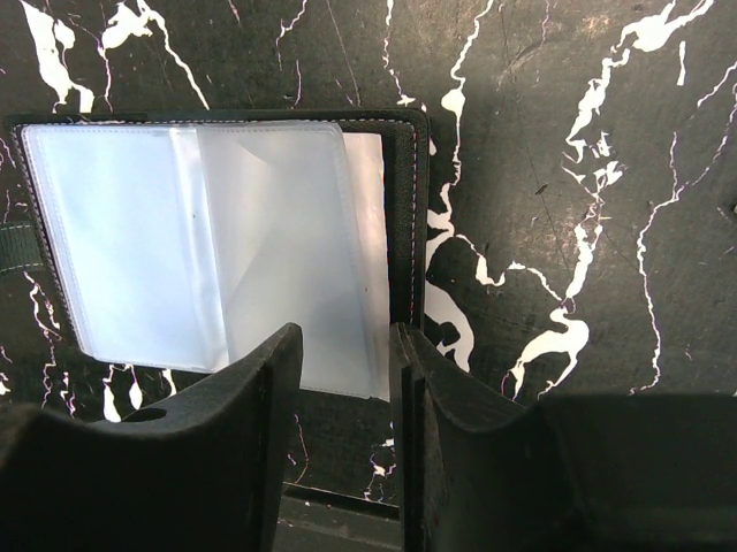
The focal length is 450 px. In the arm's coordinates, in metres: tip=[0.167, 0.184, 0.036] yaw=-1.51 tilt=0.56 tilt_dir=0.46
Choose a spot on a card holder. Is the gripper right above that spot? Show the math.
Card holder: at (196, 235)
Going straight down, the gripper lands at: (351, 319)
Gap right in the image ≈ -0.059 m
Gap up in the image ≈ 0.025 m
Image right, in the arm's axes = (cos(yaw), sin(yaw)) = (cos(-1.51), sin(-1.51)) = (0.061, -0.998)
Image up, in the arm's axes = (-sin(yaw), cos(yaw)) = (0.998, 0.061)
Move = gap right × image right + gap up × image up = -0.059 × (0.061, -0.998) + 0.025 × (0.998, 0.061) = (0.021, 0.060) m
New position = tip + move = (0.167, 0.184) + (0.021, 0.060) = (0.188, 0.244) m
Distance to move = √(0.021² + 0.060²) = 0.064 m
Lined up (within 0.02 m)? 0.064 ≥ 0.02, so no
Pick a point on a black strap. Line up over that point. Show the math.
Black strap: at (19, 246)
Going straight down, the gripper lands at: (351, 319)
Gap right in the image ≈ -0.144 m
Gap up in the image ≈ 0.013 m
Image right, in the arm's axes = (cos(yaw), sin(yaw)) = (cos(-1.51), sin(-1.51)) = (0.061, -0.998)
Image up, in the arm's axes = (-sin(yaw), cos(yaw)) = (0.998, 0.061)
Move = gap right × image right + gap up × image up = -0.144 × (0.061, -0.998) + 0.013 × (0.998, 0.061) = (0.004, 0.145) m
New position = tip + move = (0.167, 0.184) + (0.004, 0.145) = (0.171, 0.329) m
Distance to move = √(0.004² + 0.145²) = 0.145 m
Lined up to begin with (within 0.02 m)? 0.145 ≥ 0.02, so no
